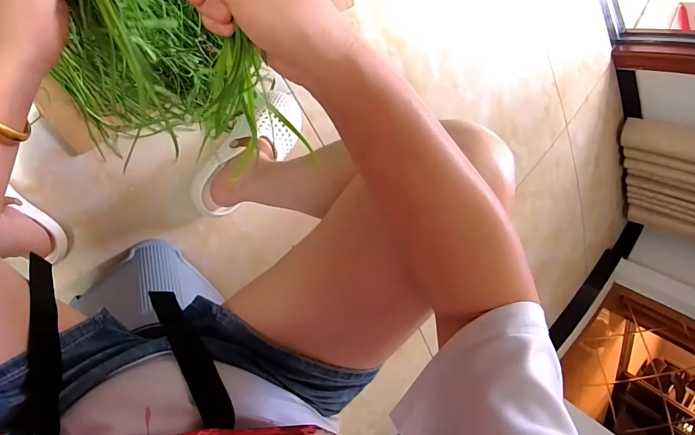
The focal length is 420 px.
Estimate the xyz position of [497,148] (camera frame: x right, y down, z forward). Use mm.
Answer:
(129, -55, 333)

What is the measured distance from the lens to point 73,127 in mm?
546

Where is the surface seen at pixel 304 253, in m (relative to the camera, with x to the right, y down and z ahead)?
(-0.043, 0.036, 0.414)

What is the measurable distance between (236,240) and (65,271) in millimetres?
323

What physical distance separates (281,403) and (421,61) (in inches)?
28.90

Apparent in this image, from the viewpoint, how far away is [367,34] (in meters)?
0.778

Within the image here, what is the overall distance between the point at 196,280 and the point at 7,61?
1.774ft

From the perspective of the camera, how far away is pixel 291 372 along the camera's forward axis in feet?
1.280

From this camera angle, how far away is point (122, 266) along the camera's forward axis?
2.077ft

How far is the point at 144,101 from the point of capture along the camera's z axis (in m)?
0.593

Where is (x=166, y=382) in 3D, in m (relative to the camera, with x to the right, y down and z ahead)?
(-0.149, 0.148, 0.317)

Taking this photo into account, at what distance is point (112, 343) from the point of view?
0.356m

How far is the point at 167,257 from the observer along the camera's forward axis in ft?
2.128

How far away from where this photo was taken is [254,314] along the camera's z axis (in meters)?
0.414

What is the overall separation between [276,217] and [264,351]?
419mm

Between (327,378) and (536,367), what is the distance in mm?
216

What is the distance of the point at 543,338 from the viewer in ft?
0.876
